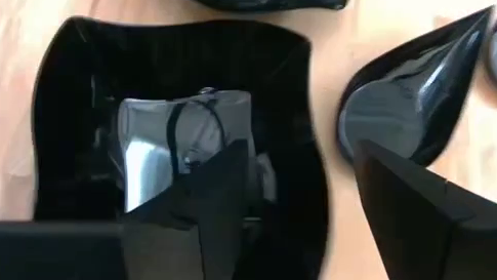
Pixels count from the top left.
If the image is split into two equal columns numbered 0 and 1 from the left, which holds the teardrop plate at x=405, y=102, column 1 or column 0? Column 1.
Where, left or right, would the squarish plate at x=163, y=116 be in a top-bottom flipped copy of the picture? Left.
